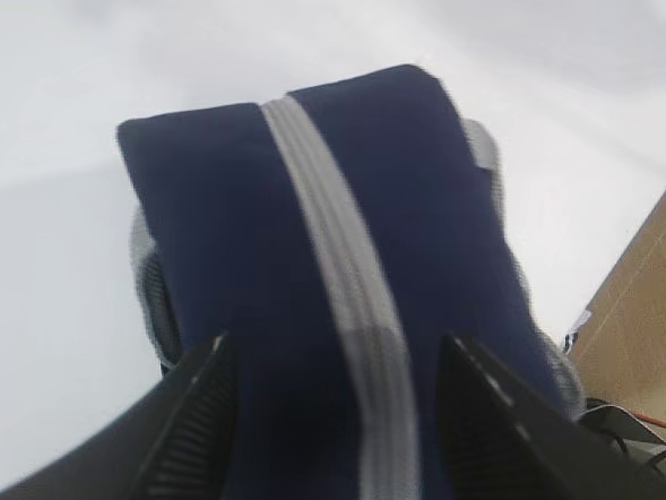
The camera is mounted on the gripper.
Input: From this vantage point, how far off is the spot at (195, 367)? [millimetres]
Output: 99 mm
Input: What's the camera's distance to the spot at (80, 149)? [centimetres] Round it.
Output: 41 cm
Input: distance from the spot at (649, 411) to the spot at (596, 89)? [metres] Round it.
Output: 0.86 m
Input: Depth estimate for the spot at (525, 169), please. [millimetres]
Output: 415 mm
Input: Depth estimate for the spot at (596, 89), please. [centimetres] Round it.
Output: 44 cm
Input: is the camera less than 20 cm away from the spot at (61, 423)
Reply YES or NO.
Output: NO
